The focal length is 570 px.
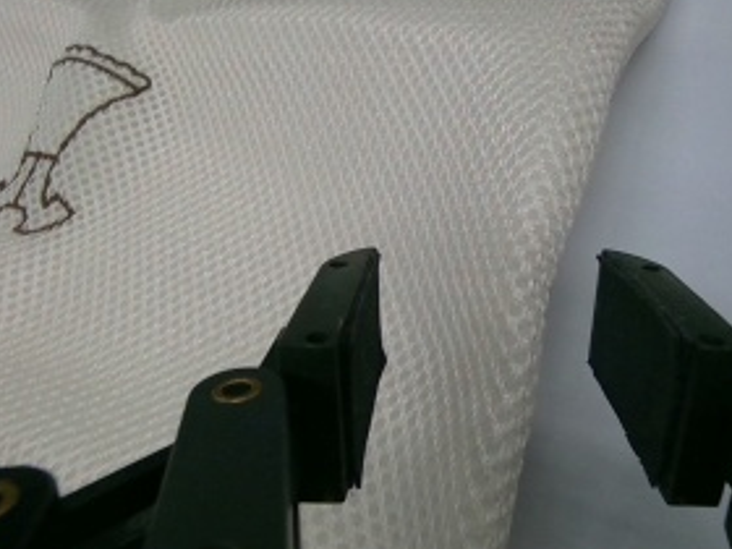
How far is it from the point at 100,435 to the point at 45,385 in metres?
0.031

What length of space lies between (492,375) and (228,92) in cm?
13.9

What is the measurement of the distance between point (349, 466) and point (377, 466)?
61 millimetres

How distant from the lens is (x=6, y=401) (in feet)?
0.569

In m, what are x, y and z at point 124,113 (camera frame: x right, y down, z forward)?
(-0.085, -0.057, 0.214)

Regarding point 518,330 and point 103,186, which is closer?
point 518,330

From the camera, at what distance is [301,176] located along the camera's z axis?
7.34 inches

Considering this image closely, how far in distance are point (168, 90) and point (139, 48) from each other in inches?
0.89

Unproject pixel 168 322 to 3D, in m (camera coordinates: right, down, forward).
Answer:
(-0.058, 0.014, 0.177)

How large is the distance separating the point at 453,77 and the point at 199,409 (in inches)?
5.21

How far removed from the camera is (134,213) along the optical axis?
20.2cm

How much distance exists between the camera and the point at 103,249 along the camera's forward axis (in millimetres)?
198

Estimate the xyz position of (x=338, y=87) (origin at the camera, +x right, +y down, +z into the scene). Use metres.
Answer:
(-0.008, -0.061, 0.187)

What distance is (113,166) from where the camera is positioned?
0.687 feet

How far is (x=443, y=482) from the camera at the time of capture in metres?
0.128

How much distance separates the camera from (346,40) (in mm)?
187

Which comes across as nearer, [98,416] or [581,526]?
[581,526]

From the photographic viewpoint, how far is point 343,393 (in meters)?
0.074

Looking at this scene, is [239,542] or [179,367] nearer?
[239,542]

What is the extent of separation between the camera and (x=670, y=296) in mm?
79

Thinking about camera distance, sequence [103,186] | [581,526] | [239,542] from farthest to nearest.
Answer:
[103,186], [581,526], [239,542]

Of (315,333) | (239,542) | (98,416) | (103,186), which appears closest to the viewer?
(239,542)
